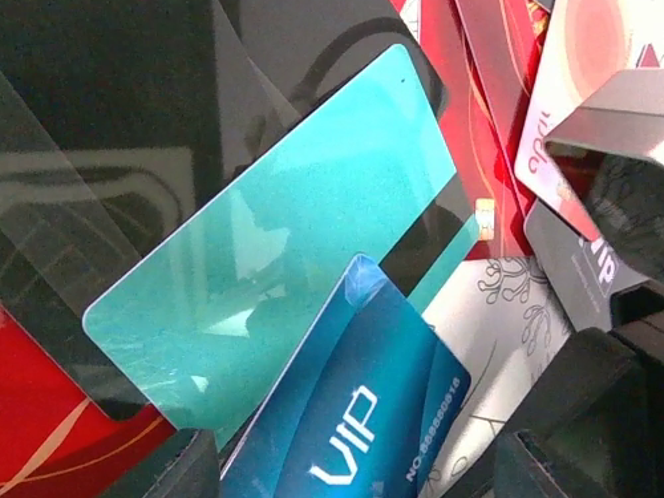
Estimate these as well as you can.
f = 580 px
So how far away from us is the surface at x=612, y=64 in this picture in mm? -> Roughly 189 mm.
I'd like the distance from the camera to the surface at x=318, y=221. [mm] -> Roughly 111 mm.
Which has the larger distance to the camera, the surface at x=492, y=332 or the surface at x=592, y=153? -> The surface at x=492, y=332.
How far is the surface at x=432, y=308 to the surface at x=5, y=364 in mm? -> Roughly 90 mm.
Depth check: which is nearer the camera, the surface at x=5, y=364 or the surface at x=432, y=308? -> The surface at x=5, y=364.
If I'm looking through this camera, how far away is the surface at x=634, y=299 in mm? -> Roughly 156 mm.
